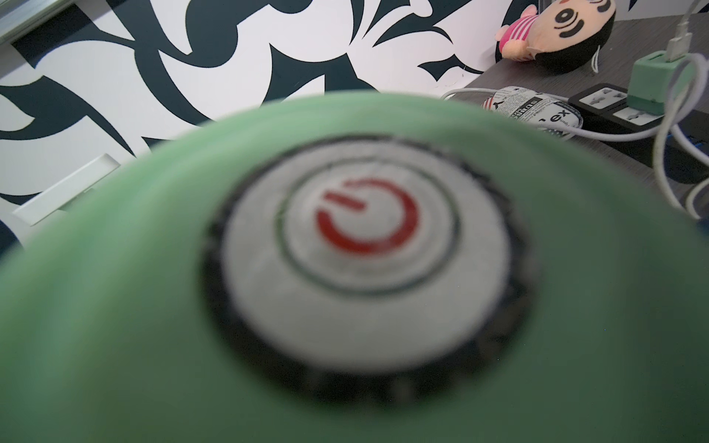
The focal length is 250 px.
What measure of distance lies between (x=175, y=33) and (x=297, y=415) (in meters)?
0.49

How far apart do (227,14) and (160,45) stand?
4.19 inches

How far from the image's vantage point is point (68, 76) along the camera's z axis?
33.7 cm

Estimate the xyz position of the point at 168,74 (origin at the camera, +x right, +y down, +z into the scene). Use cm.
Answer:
(-29.5, -19.9, 37.9)

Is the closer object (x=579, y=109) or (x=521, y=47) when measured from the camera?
(x=579, y=109)

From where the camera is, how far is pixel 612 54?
0.41 meters

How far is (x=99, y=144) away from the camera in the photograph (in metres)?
0.38

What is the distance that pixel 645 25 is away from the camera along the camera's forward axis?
421mm

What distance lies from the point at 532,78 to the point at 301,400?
0.58m

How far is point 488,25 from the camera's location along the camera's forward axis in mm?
568

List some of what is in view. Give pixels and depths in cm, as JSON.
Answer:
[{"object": "green adapter", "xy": [651, 82], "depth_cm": 24.7}, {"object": "black strip", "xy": [613, 106], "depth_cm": 29.1}]

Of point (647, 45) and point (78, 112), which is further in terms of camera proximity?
point (647, 45)

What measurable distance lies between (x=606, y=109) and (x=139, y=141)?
655 millimetres

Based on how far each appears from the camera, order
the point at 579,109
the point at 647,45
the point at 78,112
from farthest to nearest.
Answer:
1. the point at 647,45
2. the point at 78,112
3. the point at 579,109

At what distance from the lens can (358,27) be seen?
46.1 cm

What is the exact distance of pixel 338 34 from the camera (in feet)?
1.49

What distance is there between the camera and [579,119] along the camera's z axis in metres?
0.31

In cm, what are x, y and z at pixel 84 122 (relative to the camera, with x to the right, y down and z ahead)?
(-40.6, -12.4, 36.2)
